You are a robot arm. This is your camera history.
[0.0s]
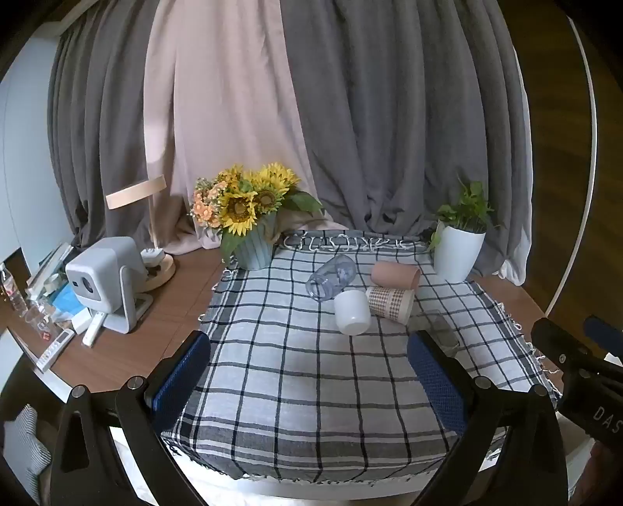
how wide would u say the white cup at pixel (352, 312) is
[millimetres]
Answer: Approximately 64 mm.
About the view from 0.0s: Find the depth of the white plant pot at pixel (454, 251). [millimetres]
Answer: Approximately 517 mm.
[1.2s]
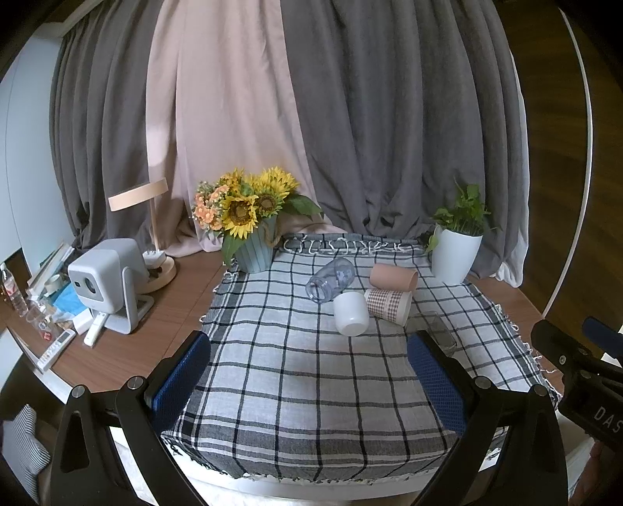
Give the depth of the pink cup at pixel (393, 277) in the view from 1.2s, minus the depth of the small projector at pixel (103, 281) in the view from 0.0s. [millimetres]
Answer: 181 mm.
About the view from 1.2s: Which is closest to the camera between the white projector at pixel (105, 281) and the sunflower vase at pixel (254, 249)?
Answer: The white projector.
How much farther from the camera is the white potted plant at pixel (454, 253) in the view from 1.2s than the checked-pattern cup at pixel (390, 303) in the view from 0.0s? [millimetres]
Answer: 93 mm.
